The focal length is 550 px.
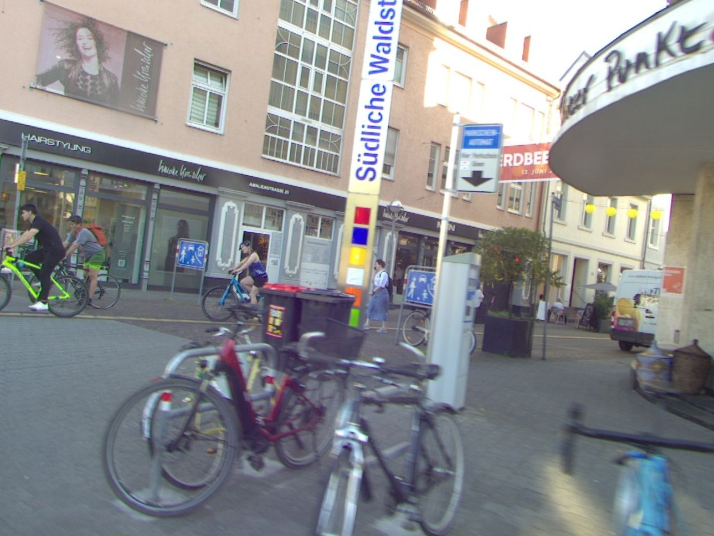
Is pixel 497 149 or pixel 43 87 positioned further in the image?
pixel 43 87

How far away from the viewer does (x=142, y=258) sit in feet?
51.9

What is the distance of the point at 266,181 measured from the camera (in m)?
17.5

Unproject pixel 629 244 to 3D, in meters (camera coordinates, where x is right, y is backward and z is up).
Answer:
(16.52, -32.90, 1.40)

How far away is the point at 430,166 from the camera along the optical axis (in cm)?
2618

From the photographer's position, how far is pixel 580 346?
16.2m

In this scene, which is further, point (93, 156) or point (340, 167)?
point (340, 167)

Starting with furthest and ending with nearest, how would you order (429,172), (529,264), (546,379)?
(429,172), (529,264), (546,379)

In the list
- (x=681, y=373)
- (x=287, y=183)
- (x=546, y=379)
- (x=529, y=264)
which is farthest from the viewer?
(x=287, y=183)

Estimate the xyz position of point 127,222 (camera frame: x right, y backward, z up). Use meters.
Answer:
(-6.49, -15.51, 1.23)

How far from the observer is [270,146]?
17.9 m

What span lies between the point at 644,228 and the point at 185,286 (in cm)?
2904

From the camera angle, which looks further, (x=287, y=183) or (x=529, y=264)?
(x=287, y=183)

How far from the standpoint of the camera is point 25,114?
44.5 feet

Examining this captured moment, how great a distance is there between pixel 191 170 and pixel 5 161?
4546mm

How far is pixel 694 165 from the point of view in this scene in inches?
332

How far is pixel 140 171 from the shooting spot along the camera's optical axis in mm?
15238

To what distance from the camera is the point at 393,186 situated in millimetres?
21054

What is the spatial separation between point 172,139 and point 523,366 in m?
11.4

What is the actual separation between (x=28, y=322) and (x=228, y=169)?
360 inches

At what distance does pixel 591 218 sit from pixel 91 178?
25.2 m

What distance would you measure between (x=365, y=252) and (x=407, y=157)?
13.9m

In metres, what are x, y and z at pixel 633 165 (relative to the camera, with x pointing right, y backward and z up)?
(4.62, -9.05, 1.64)
